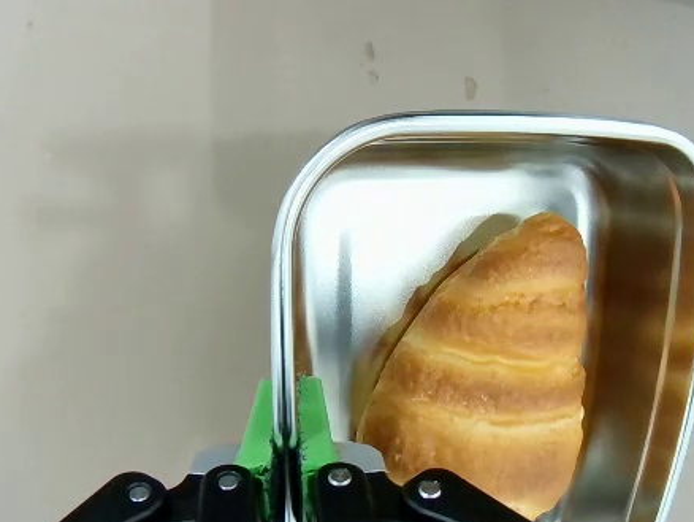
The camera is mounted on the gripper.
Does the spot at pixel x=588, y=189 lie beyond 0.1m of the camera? Yes
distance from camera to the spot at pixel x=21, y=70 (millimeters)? 269mm
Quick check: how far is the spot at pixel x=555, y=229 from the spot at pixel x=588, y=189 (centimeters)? 4.0cm
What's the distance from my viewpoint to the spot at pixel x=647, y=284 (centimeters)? 20.3cm
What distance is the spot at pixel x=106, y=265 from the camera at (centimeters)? 28.7cm
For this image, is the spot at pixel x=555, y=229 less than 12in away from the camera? Yes
